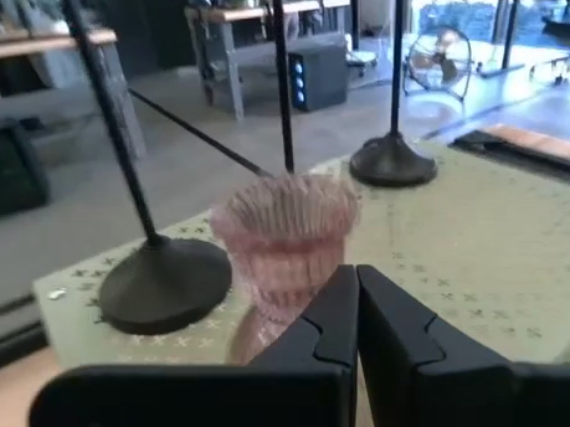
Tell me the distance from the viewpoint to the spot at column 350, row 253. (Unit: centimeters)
About 24.6 centimeters.
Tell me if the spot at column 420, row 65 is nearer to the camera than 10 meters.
yes
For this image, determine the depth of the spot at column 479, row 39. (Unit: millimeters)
Roughly 4472 millimeters from the viewpoint.
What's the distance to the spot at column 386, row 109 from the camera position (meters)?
Roughly 3.774 meters from the viewpoint.
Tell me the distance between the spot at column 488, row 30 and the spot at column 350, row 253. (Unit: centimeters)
Just about 518.0 centimeters.
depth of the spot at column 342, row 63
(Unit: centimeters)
Maybe 383.9 centimeters.
